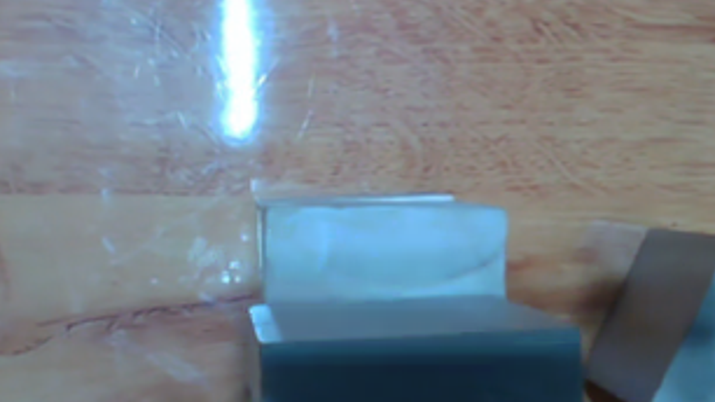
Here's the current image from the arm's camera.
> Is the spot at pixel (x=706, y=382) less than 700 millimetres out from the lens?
yep
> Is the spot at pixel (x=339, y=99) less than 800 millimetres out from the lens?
yep
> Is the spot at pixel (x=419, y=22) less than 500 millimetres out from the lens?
yep
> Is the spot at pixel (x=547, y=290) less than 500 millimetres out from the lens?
yep
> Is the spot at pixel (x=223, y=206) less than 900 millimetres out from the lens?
yep
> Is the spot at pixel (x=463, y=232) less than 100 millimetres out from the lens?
nope
